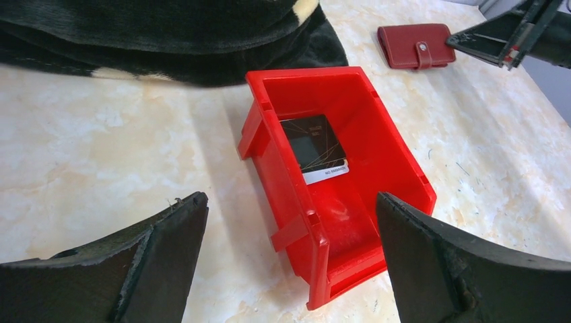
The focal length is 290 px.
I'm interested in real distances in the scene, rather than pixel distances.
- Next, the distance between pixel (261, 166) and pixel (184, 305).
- about 6.1 in
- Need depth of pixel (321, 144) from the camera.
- about 11.5 in
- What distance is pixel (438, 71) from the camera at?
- about 19.0 in
